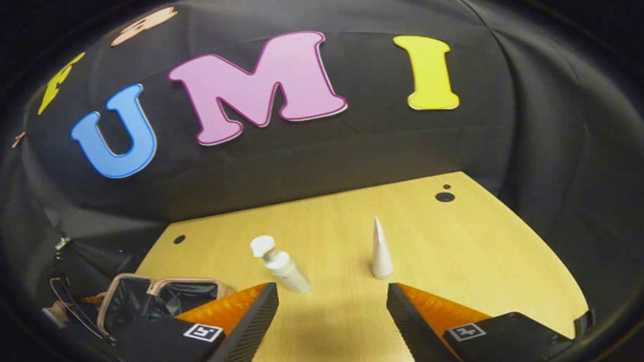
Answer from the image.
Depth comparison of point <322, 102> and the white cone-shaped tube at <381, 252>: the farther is point <322, 102>.
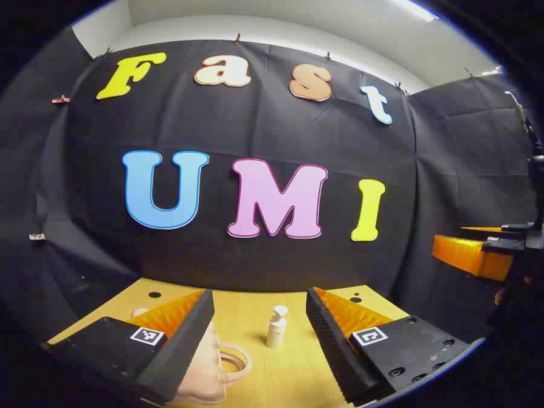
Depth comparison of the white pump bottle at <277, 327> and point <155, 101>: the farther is point <155, 101>.
